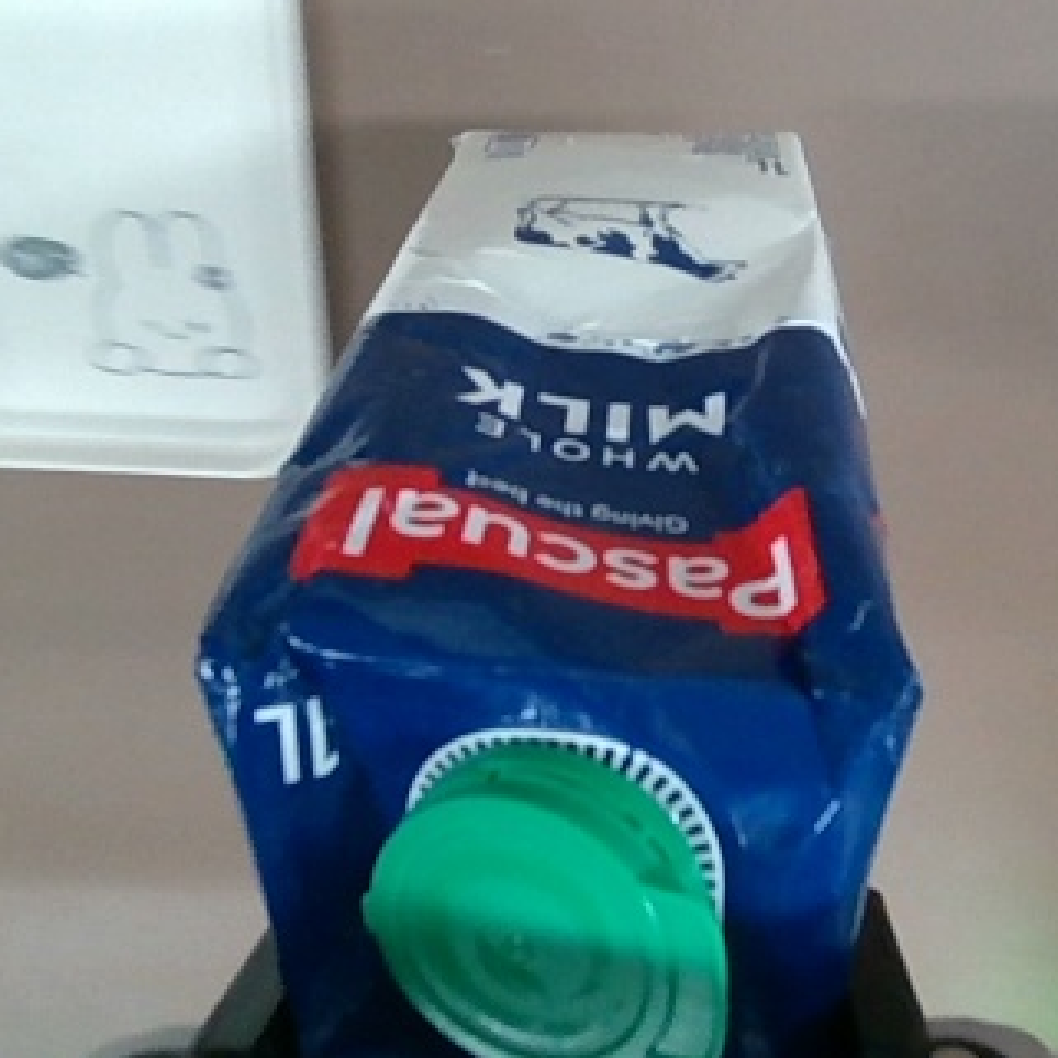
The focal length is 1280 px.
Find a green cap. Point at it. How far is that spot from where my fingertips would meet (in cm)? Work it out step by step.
Where the fingertips would meet: pixel (582, 941), depth: about 16.4 cm
Green cap: pixel (538, 901), depth: about 11.4 cm
Forward = object depth - fingertip depth = 11.4 - 16.4 = -5.0 cm
Right of the fingertips: about -0.1 cm
Down from the fingertips: about -2.2 cm
Distance = sqrt(forward^2 + right^2 + down^2) = sqrt((-5.0)^2 + (-0.1)^2 + (-2.2)^2) = 5.5 cm
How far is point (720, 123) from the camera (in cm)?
42.3
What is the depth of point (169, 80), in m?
0.421
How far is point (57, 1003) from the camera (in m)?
0.638
